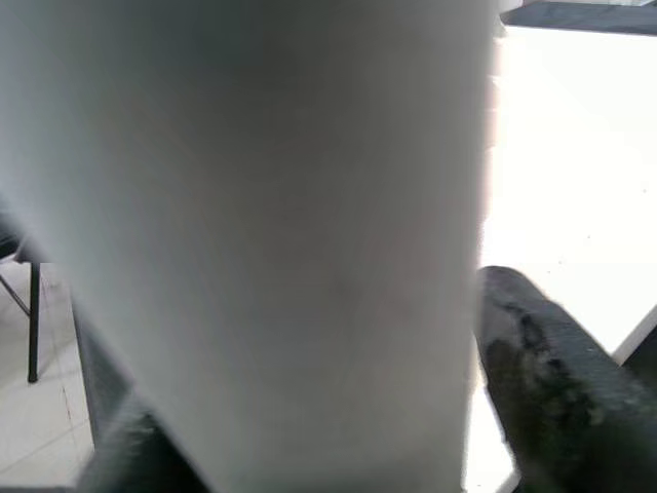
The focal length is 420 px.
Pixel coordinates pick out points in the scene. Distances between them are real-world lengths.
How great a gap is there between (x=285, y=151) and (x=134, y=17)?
2.9cm

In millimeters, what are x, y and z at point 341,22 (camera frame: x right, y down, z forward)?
(2, -20, 38)

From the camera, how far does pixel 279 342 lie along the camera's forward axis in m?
0.052

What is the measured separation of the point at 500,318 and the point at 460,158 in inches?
1.37

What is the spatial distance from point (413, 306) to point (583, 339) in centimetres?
3.2

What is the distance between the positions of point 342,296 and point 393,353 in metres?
0.011

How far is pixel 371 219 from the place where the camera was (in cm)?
4.6

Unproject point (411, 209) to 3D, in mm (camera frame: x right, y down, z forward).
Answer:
(10, -4, 46)

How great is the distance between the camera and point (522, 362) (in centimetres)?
6.4

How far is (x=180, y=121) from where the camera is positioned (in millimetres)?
42

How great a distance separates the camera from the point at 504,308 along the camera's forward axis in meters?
0.069

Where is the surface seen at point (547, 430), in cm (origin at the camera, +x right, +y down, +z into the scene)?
(3.3, 2.8, 6.1)

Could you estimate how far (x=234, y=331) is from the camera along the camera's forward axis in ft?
0.168

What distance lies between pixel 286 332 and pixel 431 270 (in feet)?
0.063

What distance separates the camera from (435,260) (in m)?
0.049

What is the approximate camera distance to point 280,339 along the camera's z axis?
0.052 metres

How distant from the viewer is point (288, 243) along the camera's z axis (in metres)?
0.048
